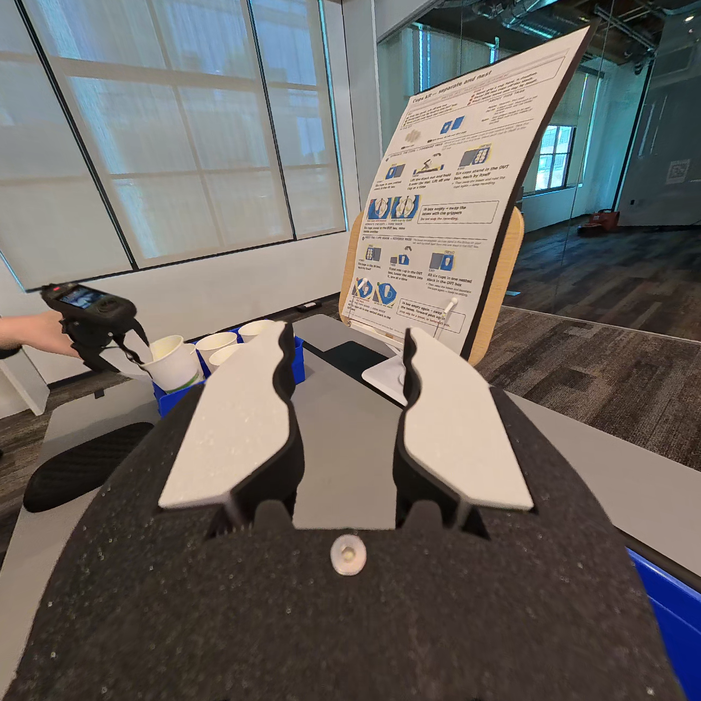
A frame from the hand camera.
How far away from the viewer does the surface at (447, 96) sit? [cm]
About 48.4cm from the camera.
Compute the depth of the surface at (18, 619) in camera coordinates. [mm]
About 321mm.
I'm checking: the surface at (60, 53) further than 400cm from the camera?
nope
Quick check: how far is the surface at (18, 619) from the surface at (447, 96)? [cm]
Close to 89.7cm.
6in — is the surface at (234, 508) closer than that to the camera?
yep
